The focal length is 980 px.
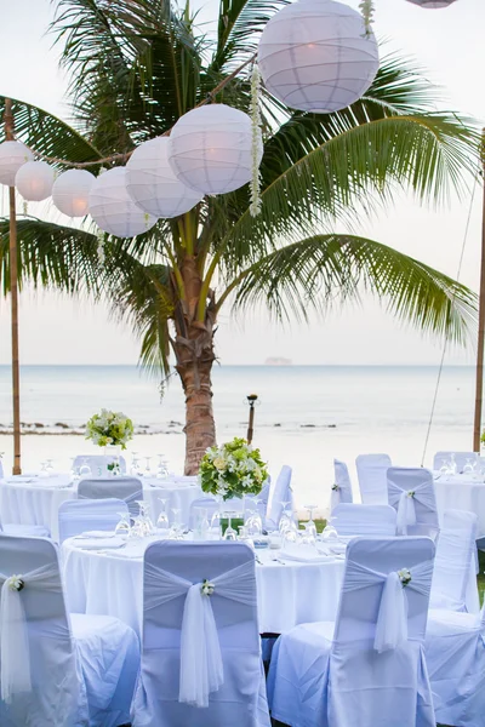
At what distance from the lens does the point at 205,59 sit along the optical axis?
8195mm

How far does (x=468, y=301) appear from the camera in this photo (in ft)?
27.9

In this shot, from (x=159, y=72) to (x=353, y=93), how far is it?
169 inches

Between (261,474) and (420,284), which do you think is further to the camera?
(420,284)

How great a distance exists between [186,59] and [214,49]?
0.53 m

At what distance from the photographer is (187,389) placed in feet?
28.5

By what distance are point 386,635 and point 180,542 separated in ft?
2.91

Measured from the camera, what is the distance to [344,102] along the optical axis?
13.0ft

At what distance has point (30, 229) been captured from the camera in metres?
8.89

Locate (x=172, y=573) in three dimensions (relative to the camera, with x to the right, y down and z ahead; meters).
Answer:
(-0.26, 0.79, 3.65)

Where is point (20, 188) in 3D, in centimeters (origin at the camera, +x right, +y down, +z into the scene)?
(-142, -112, 624)

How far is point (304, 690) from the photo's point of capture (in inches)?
157

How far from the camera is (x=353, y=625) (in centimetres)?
384

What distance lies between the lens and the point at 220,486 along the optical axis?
4695 mm

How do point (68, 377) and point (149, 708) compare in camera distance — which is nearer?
point (149, 708)

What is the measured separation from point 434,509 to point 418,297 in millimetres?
2194

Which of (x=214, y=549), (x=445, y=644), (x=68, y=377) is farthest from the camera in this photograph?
(x=68, y=377)

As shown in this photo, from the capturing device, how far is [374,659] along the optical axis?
3.86 meters

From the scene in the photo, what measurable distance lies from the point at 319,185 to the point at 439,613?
13.4 feet

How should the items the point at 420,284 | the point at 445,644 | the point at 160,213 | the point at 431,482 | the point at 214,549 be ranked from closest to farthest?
the point at 214,549 → the point at 445,644 → the point at 160,213 → the point at 431,482 → the point at 420,284

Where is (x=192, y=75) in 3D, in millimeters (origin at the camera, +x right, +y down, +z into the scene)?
(-403, -2307, 7836)

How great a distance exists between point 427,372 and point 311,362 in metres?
5.95

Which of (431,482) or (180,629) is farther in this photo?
(431,482)
